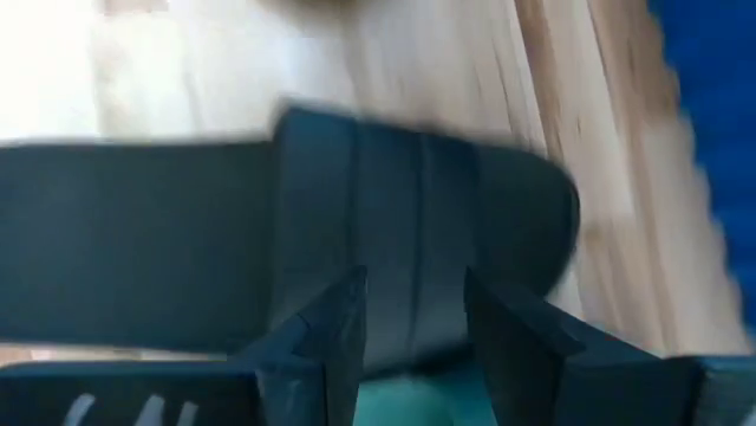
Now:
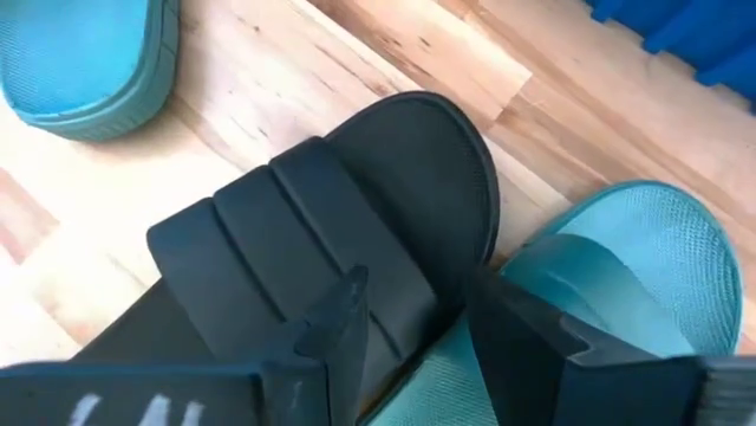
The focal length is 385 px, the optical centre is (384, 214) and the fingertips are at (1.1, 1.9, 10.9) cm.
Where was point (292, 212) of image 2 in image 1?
[415, 190]
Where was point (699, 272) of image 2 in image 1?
out of view
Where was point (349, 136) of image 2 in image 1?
[488, 162]
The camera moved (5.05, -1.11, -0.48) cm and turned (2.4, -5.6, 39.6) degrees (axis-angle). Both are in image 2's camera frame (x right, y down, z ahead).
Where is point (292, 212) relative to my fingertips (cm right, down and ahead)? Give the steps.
Match in image 1: (415, 190)
Lens distortion: small
Without the rotation = (415, 190) rotated by (-2.4, 5.6, -39.6) degrees = (433, 178)
Disparity in x = 433 - 292 = 141 px
Pixels from centre = 433 - 384 = 49 px
Depth = (focal length × move right - pixels from centre × move ahead) / disparity = (385 × 5.05 - 49 × (-0.48)) / 141 = (1944.25 - (-23.52)) / 141 = 1967.77 / 141 = 14.0 cm
Right of the camera = (x - centre x) × depth / focal length = (292 - 384) × 14.0 / 385 = -3.3 cm
Down from the camera = (y - centre y) × depth / focal length = (212 - 214) × 14.0 / 385 = -0.1 cm
Offset = (right, down, depth) - fingertips = (-3.3, -0.1, 14.0) - (1.1, 1.9, 10.9) = (-4.4, -2.0, 3.1) cm
Between the fingers? no
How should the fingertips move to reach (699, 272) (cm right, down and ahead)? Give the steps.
Match in image 1: out of view, so can't triangulate
Estimated depth ≈ 16.9 cm
Right of the camera ≈ 14.0 cm
Down from the camera ≈ 2.6 cm
Offset = (right, down, depth) - fingertips = (14.0, 2.6, 16.9) - (1.1, 1.9, 10.9) = (12.9, 0.7, 6.0) cm
Between the fingers? no
